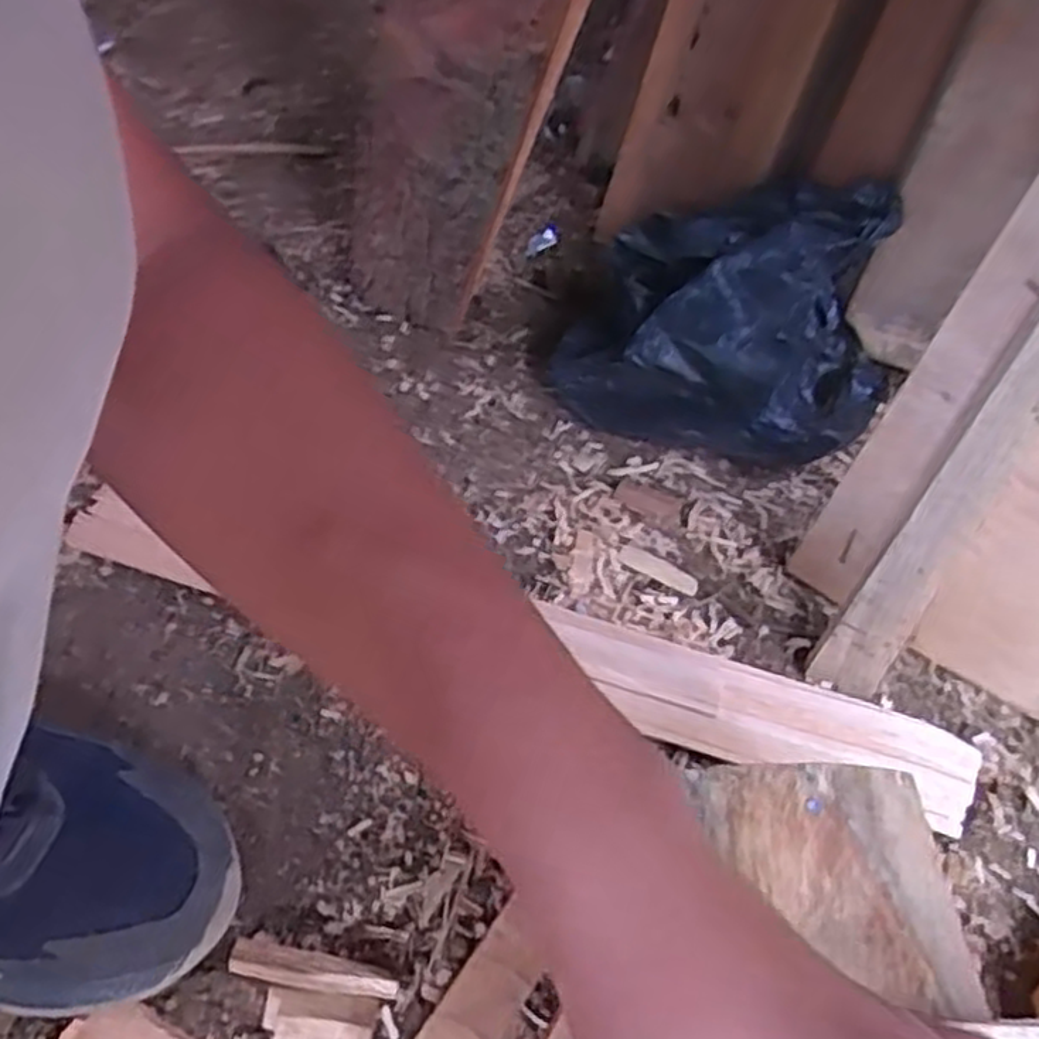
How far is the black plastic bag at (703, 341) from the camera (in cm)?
59.7
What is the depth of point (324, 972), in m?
0.400
